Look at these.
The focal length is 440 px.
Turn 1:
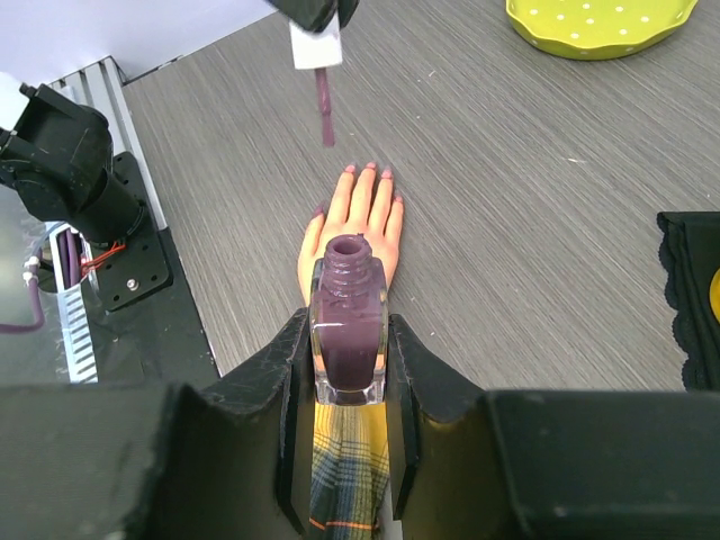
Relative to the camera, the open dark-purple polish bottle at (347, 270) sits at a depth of 0.11 metres.
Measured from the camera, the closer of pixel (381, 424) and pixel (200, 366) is pixel (381, 424).
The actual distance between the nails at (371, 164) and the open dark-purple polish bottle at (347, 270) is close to 0.34 metres.
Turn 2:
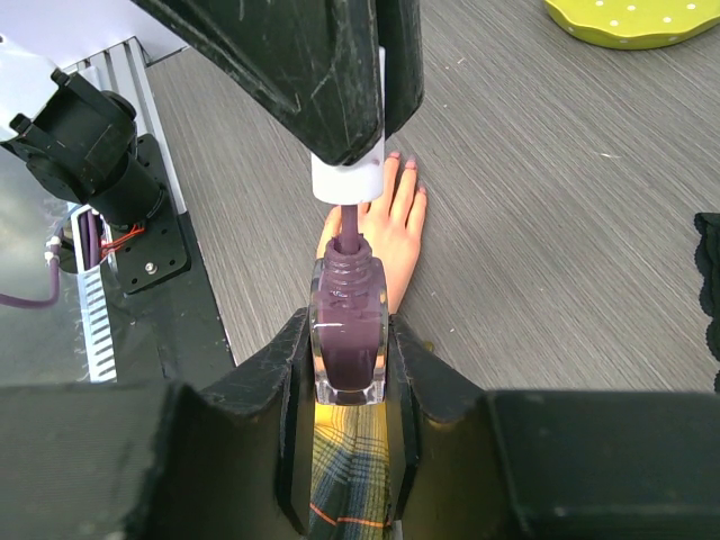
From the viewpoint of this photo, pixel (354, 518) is 0.26 metres away.
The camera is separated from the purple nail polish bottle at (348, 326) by 0.11 metres.
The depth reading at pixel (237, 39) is 0.07 metres.
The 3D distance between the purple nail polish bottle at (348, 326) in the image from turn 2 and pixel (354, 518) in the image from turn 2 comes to 0.21 metres.
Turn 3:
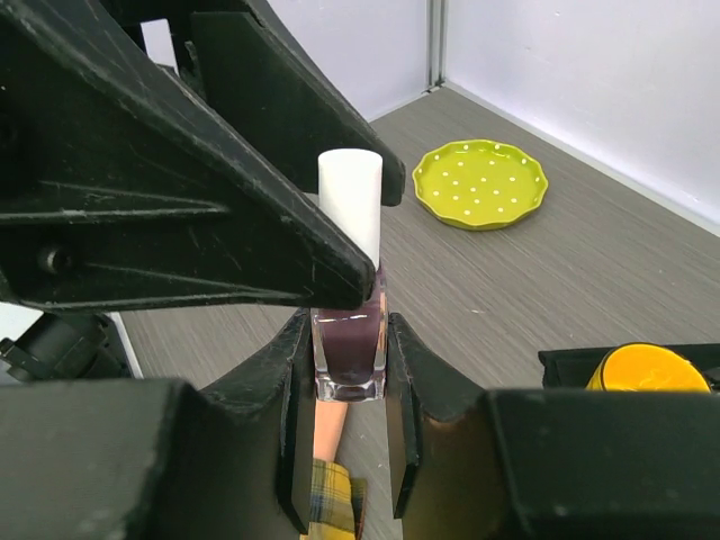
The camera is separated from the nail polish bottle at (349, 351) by 0.11 metres.
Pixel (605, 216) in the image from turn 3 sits 0.61 metres from the camera.
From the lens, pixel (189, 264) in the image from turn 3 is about 0.10 metres away.
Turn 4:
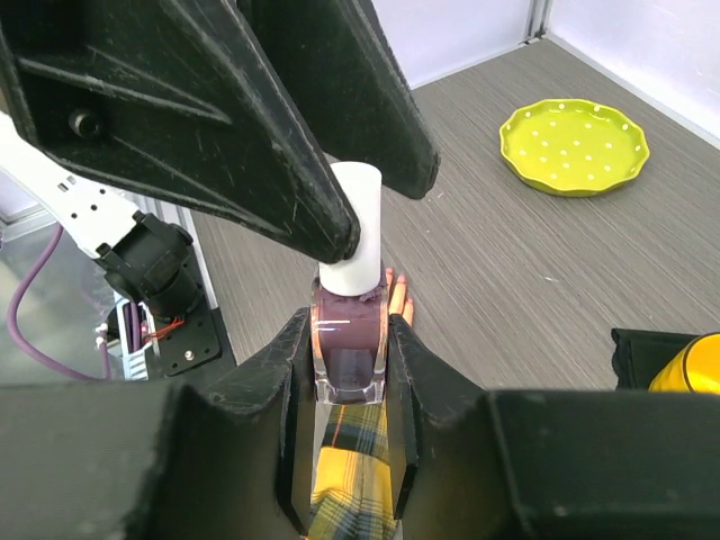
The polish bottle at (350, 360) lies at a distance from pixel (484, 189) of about 0.55 metres.
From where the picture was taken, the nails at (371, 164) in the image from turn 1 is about 0.44 metres away.
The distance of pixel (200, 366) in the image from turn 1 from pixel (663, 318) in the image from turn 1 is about 0.37 metres.
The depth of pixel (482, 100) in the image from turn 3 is 0.83 metres.
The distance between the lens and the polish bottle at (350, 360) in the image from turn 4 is 0.11 metres.
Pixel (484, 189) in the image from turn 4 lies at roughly 0.61 metres from the camera.
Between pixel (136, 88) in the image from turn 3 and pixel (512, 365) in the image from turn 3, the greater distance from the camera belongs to pixel (512, 365) in the image from turn 3.
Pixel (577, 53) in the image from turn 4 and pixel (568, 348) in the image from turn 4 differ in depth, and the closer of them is pixel (568, 348) in the image from turn 4.
